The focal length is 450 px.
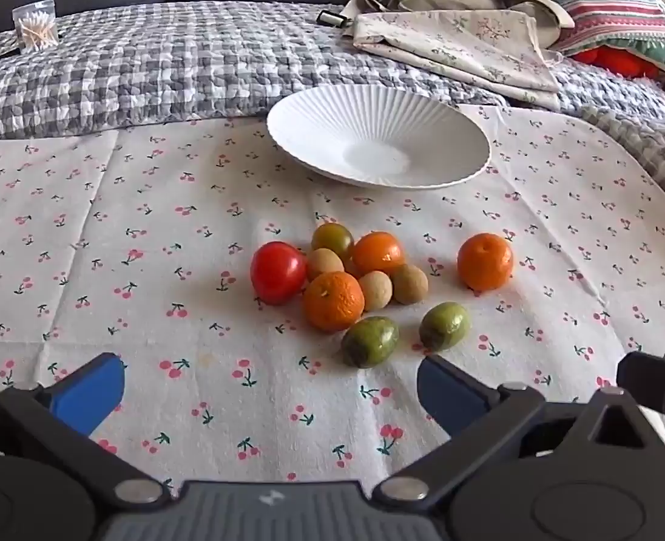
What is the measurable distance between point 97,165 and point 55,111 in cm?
11.3

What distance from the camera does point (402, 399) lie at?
0.249m

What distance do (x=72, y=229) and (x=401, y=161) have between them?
0.313 metres

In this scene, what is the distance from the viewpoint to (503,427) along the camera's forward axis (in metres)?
0.080

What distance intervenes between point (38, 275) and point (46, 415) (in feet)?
0.891

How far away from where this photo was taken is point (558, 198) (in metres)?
0.424

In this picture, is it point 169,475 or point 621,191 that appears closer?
point 169,475

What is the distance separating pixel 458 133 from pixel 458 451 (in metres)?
0.418

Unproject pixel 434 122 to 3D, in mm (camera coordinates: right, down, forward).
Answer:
(113, -156, 460)

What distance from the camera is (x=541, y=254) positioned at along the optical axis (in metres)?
0.357

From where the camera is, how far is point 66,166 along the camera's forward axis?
15.81 inches

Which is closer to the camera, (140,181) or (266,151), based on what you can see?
(140,181)

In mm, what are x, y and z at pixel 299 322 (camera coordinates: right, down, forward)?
(-20, 33, 282)

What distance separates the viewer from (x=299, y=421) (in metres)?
0.234

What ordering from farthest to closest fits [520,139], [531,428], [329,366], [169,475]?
[520,139], [329,366], [169,475], [531,428]

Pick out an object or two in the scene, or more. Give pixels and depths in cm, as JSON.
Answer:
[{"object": "cherry-print cloth", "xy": [47, 269], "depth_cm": 29.3}, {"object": "white ribbed bowl", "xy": [378, 136], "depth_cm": 46.5}, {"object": "greenish tomato", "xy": [333, 240], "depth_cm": 31.7}, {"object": "grey checked quilt", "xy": [156, 68], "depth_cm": 46.4}, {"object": "red tomato", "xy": [277, 272], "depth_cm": 27.8}]

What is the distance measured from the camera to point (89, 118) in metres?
0.438

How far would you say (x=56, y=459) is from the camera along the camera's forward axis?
0.205ft
